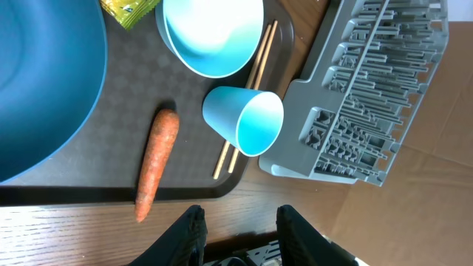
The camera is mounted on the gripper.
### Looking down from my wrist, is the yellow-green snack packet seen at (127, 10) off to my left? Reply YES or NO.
YES

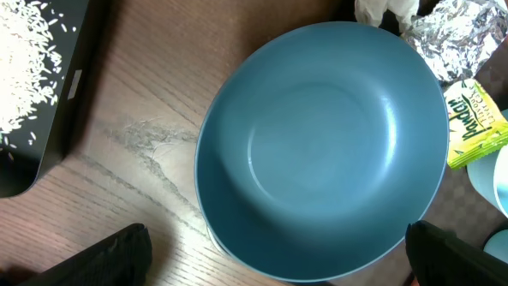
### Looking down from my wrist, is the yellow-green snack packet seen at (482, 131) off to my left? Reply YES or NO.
NO

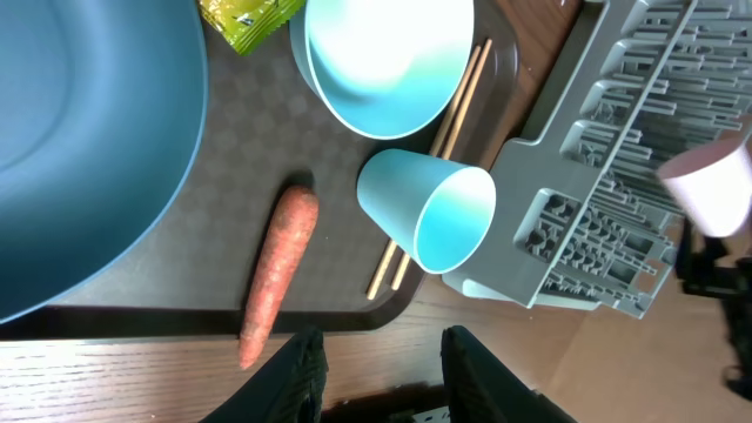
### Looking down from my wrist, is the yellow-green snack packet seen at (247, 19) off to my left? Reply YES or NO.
YES

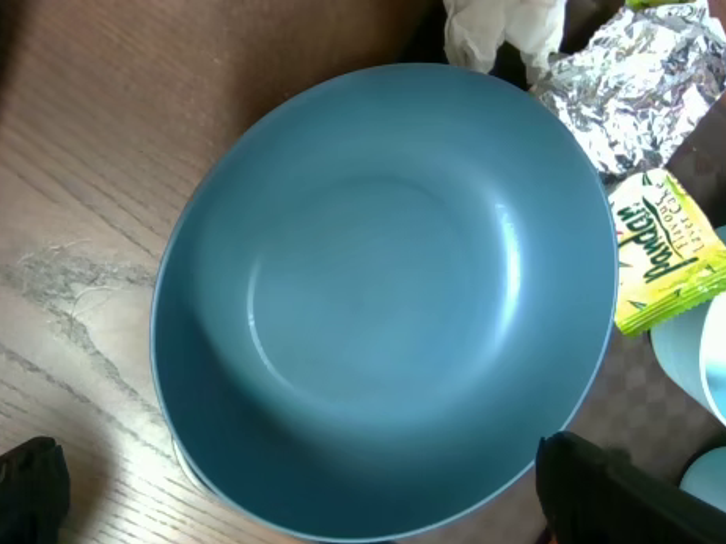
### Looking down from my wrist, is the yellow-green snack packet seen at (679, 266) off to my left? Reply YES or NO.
NO

